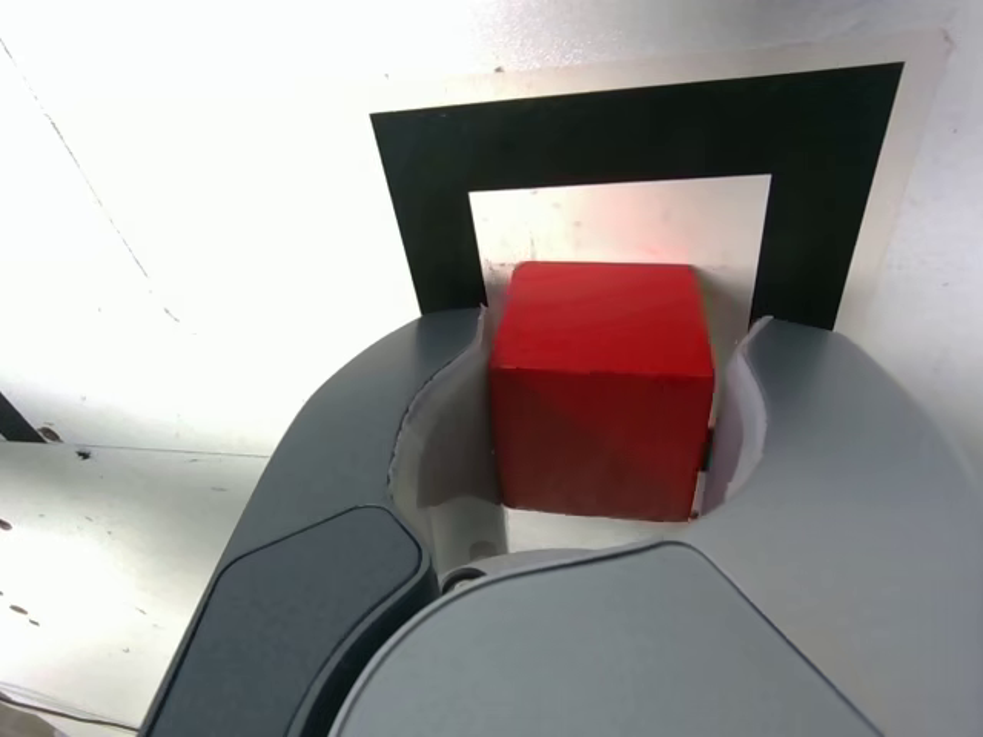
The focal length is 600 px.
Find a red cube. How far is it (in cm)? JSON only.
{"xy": [602, 386], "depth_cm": 10.8}
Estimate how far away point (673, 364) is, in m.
0.106
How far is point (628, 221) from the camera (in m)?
0.128
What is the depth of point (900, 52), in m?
0.099
